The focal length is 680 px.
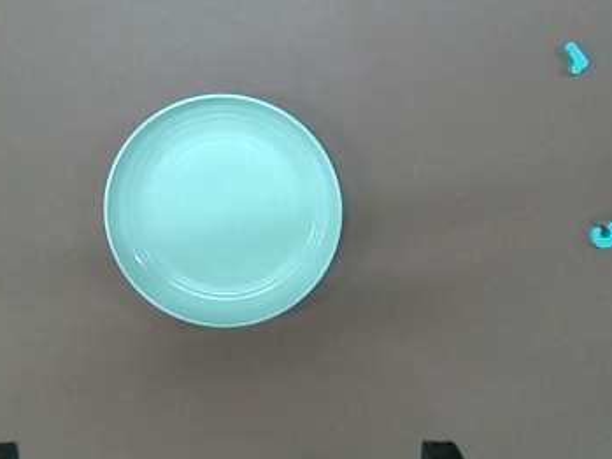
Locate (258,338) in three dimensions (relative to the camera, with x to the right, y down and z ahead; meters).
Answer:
(-0.043, 0.097, 0.612)

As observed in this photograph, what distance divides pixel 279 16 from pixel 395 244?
0.219 m

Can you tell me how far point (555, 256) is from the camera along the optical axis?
0.613 m

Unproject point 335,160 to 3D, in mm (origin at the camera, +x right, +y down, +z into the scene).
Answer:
(25, -60, 583)

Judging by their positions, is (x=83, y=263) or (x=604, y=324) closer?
(x=83, y=263)

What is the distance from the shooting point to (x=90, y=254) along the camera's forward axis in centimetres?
58.6

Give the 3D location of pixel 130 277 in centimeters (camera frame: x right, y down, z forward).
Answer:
(-14.9, 4.0, 56.9)

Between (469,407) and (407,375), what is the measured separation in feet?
0.215

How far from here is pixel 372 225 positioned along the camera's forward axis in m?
0.597

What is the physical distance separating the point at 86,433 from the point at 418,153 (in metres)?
0.393

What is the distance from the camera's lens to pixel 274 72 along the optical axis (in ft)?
1.850

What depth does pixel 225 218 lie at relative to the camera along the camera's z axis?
58.2 cm

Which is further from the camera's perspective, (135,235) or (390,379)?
(390,379)

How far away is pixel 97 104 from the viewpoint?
1.835ft

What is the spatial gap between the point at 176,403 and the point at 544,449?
344 mm

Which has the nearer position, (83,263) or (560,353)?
(83,263)

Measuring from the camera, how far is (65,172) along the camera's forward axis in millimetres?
570

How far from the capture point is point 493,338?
2.055 feet

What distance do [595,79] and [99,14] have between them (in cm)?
41.9

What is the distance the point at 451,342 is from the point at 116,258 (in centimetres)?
30.5

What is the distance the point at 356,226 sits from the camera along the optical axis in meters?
0.596
